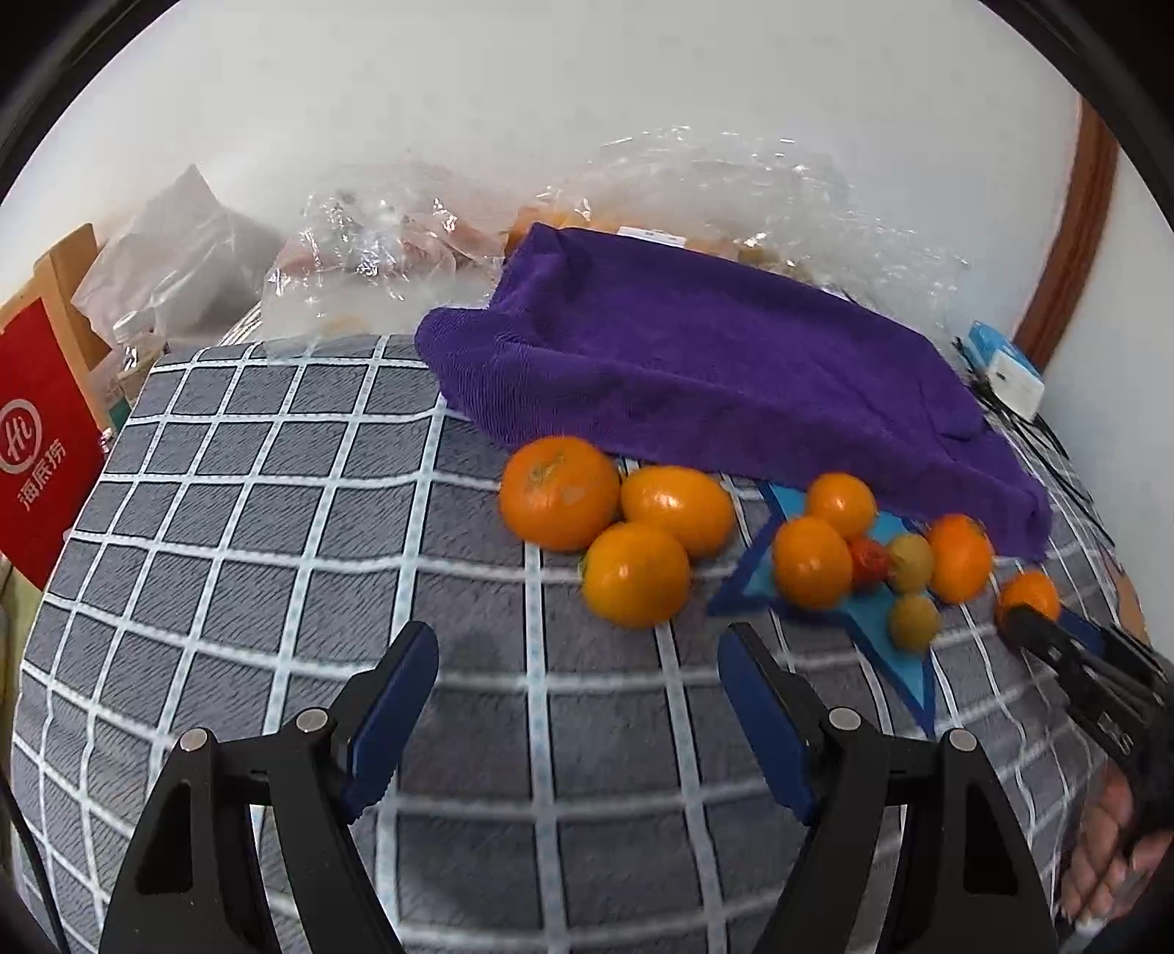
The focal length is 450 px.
Input: Can you tell whether the smooth orange located at column 560, row 488 is broader than 1.9 cm? Answer yes or no.
Output: Yes.
Input: Let me know the depth of the small red fruit located at column 870, row 558.
Output: 15.4 cm.
